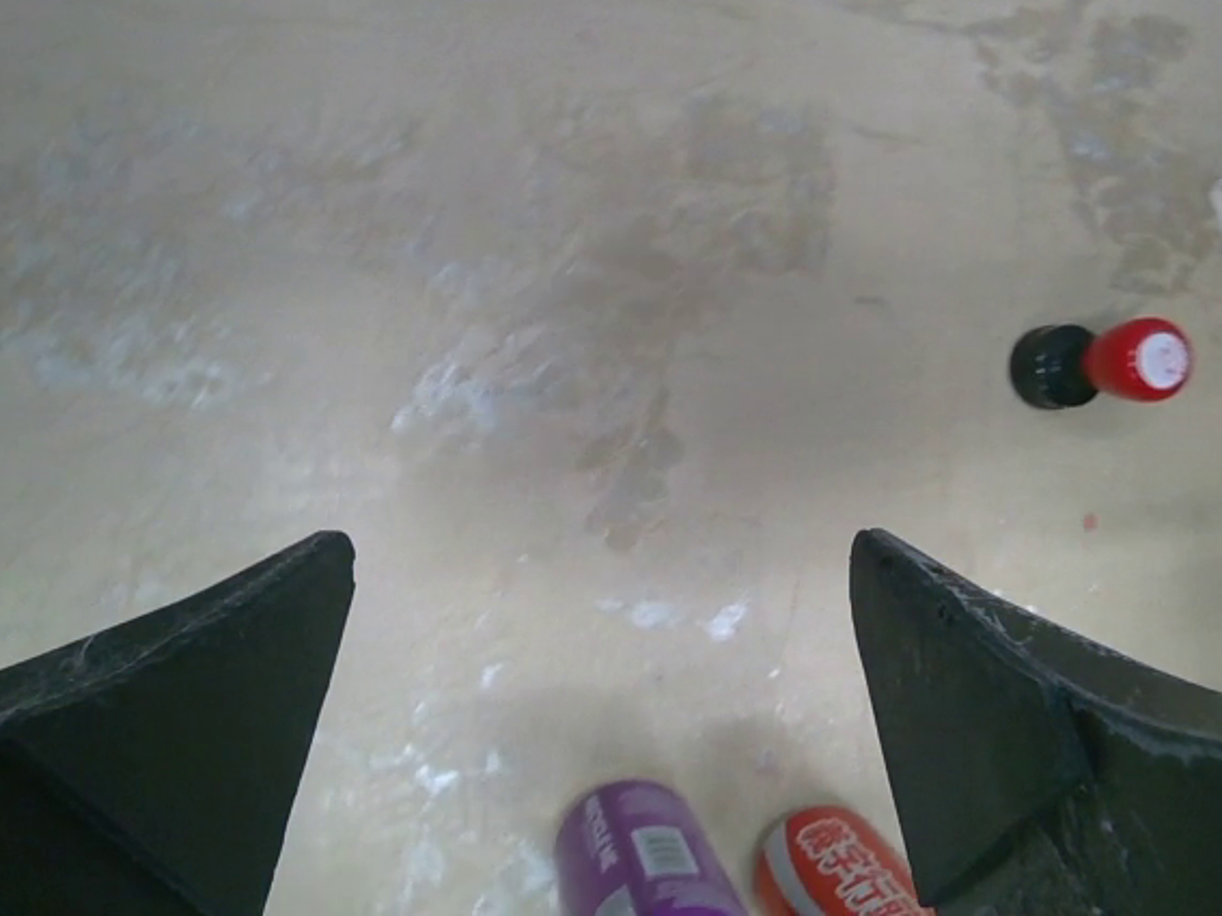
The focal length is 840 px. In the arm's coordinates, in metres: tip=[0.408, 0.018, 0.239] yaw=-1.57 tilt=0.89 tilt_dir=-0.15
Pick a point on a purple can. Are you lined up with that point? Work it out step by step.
Purple can: at (632, 852)
Going straight down, the gripper lands at: (528, 488)
Gap right in the image ≈ 0.036 m
Gap up in the image ≈ -0.132 m
Image right, in the arm's axes = (cos(yaw), sin(yaw)) = (cos(-1.57), sin(-1.57)) = (0.001, -1.000)
Image up, in the arm's axes = (-sin(yaw), cos(yaw)) = (1.000, 0.001)
Move = gap right * image right + gap up * image up = 0.036 * (0.001, -1.000) + (-0.132) * (1.000, 0.001) = (-0.132, -0.036) m
New position = tip + move = (0.408, 0.018) + (-0.132, -0.036) = (0.276, -0.018) m
Distance to move = sqrt((-0.132)^2 + (-0.036)^2) = 0.137 m
Lined up (within 0.02 m)? 0.137 >= 0.02, so no
